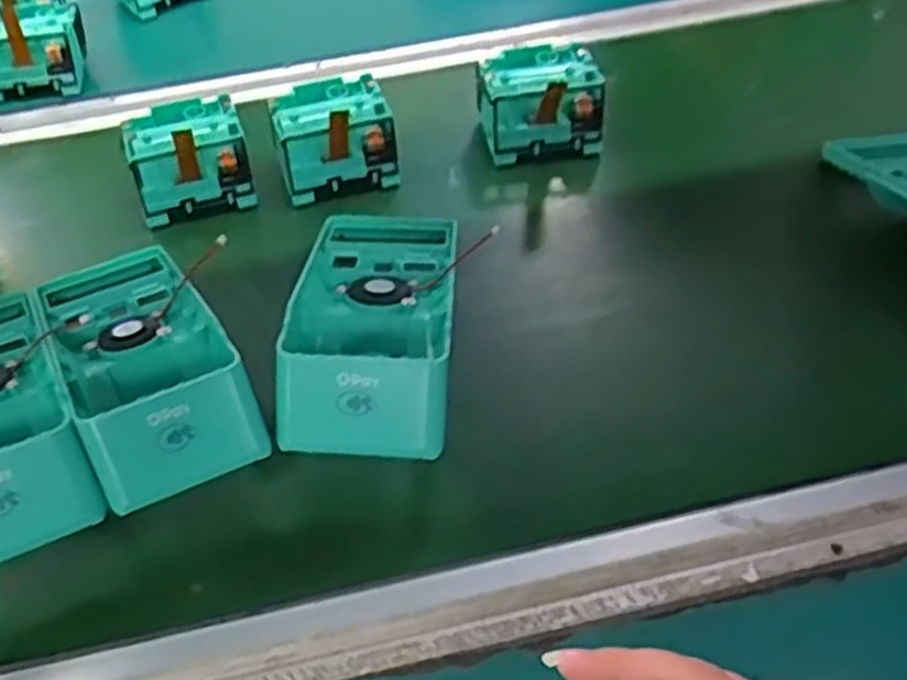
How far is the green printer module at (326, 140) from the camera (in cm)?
56.5
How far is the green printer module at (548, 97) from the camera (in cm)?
57.6
